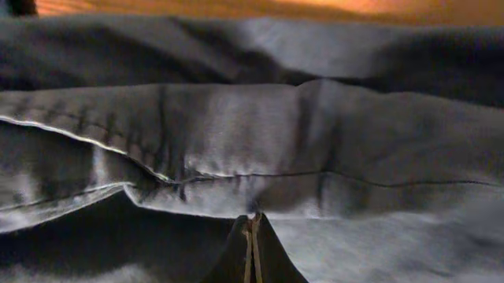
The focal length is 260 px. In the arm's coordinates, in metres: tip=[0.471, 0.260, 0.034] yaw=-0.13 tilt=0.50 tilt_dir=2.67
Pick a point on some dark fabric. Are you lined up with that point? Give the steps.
Dark fabric: at (323, 125)
Where the gripper would land: (266, 214)
Offset right in the picture ≈ 0.016 m
Offset up in the picture ≈ 0.036 m
Picture right, in the arm's axes = (cos(yaw), sin(yaw)) = (cos(-0.13), sin(-0.13)) = (0.992, -0.130)
Picture up, in the arm's axes = (-sin(yaw), cos(yaw)) = (0.130, 0.992)
Move = offset right × picture right + offset up × picture up = 0.016 × (0.992, -0.130) + 0.036 × (0.130, 0.992) = (0.021, 0.034) m
Target = tip + move = (0.471, 0.260) + (0.021, 0.034) = (0.492, 0.294) m
Length of the move = √(0.021² + 0.034²) = 0.040 m
Lined up (within 0.02 m)? 0.040 ≥ 0.02, so no
